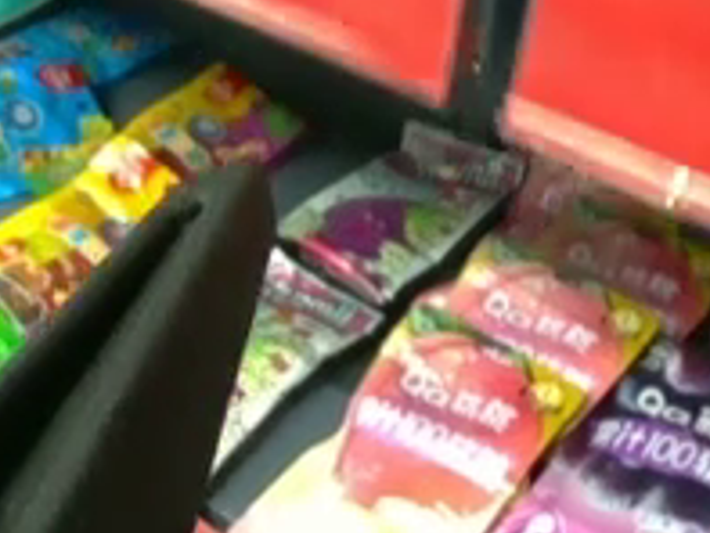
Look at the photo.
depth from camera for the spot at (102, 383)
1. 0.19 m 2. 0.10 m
2
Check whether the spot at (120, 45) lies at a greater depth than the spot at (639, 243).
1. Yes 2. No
1
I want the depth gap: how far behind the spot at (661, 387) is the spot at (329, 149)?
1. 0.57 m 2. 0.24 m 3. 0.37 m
2
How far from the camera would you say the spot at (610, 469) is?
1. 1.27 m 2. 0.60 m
2
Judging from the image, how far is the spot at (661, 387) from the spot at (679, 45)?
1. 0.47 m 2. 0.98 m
1
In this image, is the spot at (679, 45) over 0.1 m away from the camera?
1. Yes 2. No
1
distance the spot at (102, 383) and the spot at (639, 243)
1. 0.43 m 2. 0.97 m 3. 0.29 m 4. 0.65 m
4
